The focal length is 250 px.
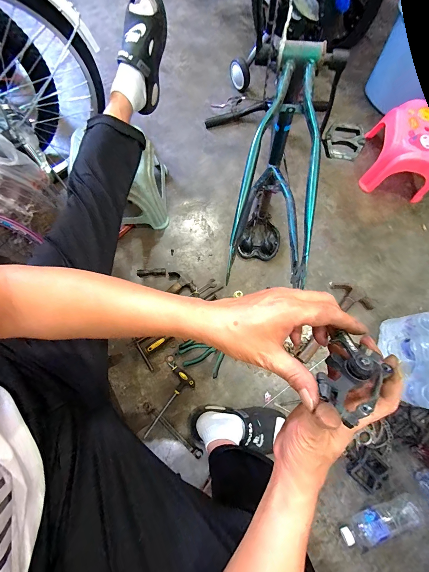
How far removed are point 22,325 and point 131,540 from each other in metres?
0.300

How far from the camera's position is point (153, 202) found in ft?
2.587

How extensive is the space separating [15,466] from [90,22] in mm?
1710

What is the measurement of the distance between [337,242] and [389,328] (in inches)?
12.77

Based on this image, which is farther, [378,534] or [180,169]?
[180,169]

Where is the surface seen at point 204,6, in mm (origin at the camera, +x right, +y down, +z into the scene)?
(-47, -1370, 1222)

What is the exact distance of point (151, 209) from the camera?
0.814 metres

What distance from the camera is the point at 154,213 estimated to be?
0.837m

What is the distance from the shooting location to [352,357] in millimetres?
238

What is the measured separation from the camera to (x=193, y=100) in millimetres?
1065

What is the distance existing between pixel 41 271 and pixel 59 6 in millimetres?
700

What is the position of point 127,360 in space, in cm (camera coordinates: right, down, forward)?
(-26.9, 23.0, 77.2)

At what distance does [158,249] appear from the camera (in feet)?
2.882

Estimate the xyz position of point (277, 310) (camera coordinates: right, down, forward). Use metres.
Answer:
(0.059, 0.023, 0.233)

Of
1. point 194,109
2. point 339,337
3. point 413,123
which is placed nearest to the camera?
point 339,337

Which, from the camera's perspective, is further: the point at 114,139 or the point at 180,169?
the point at 180,169

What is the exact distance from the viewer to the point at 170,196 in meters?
0.922

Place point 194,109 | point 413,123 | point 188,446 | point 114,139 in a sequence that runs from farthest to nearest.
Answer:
point 194,109
point 413,123
point 188,446
point 114,139

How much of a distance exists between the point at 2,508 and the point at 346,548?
2.837 feet

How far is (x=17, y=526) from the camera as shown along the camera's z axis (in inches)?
9.57

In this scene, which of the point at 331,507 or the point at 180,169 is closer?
the point at 331,507

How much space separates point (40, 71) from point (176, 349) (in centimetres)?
83.4

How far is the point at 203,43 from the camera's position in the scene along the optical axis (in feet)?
3.867
